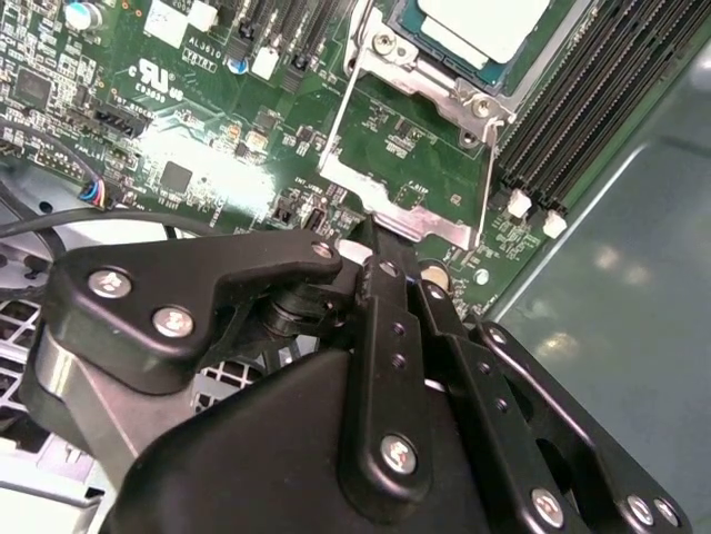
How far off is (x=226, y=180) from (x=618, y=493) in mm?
167

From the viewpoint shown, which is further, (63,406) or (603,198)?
(603,198)

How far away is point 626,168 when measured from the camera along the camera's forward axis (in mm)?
189

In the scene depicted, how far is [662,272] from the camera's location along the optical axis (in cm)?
15.4

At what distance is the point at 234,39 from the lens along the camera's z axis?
14.5cm

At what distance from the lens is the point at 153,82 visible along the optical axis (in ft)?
0.547

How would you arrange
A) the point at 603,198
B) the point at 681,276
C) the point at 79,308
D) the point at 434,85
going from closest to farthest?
1. the point at 79,308
2. the point at 681,276
3. the point at 434,85
4. the point at 603,198

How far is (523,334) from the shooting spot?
203mm

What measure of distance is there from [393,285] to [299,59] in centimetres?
9.2

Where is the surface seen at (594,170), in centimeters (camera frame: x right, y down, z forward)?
(10.8, -4.2, 19.5)

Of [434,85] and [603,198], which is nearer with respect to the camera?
[434,85]

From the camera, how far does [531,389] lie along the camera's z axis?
10.5 cm

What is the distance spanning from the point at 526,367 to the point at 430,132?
10.9cm

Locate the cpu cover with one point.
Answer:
(416, 218)

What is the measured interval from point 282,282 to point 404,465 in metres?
0.054

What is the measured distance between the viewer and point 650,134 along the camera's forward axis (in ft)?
0.603

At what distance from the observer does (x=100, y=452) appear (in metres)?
0.064

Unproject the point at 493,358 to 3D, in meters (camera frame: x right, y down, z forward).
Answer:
(0.032, 0.021, 0.101)
